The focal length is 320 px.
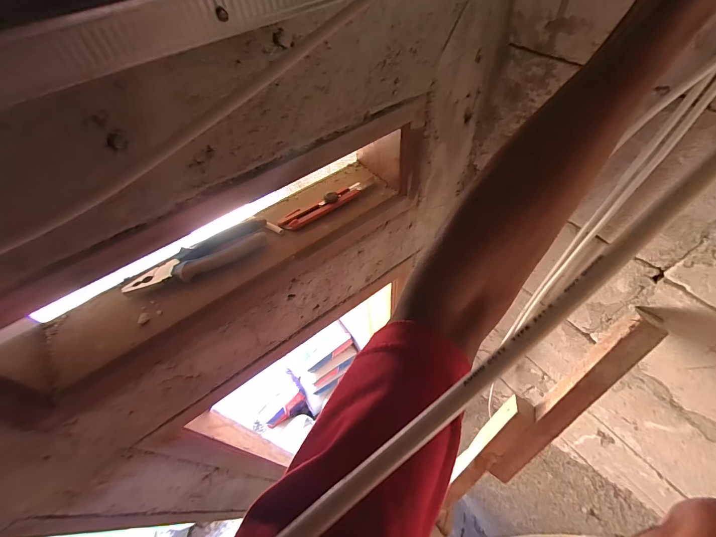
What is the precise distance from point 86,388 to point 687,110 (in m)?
0.715

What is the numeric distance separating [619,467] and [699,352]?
0.473 m

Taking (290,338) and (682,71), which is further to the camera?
(290,338)

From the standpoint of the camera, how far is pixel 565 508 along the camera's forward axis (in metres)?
1.079

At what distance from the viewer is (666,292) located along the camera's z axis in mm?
435

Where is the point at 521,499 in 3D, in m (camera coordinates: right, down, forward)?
(0.683, 0.963, 1.341)

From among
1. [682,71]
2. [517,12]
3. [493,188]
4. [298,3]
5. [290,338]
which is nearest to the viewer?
[493,188]

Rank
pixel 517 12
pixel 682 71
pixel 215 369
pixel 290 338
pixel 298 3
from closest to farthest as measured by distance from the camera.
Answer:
1. pixel 298 3
2. pixel 682 71
3. pixel 517 12
4. pixel 215 369
5. pixel 290 338

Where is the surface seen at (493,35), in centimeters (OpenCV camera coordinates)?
(17.8, -30.5, 42.2)

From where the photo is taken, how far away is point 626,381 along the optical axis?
1.909ft

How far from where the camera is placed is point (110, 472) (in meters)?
0.537

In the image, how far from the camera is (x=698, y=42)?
11.55 inches

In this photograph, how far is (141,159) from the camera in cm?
25.4

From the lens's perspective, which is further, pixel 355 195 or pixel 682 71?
pixel 355 195

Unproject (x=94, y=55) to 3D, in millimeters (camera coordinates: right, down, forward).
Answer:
(-149, -120, 182)

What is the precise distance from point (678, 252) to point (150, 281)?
26.61 inches

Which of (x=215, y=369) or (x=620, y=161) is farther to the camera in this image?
(x=215, y=369)

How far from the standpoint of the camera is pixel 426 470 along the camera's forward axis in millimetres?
156

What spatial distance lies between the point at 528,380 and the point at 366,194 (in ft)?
2.228

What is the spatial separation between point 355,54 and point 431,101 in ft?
0.481

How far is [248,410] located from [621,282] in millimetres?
972

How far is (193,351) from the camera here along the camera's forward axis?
1.499 feet

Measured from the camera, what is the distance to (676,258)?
1.314ft
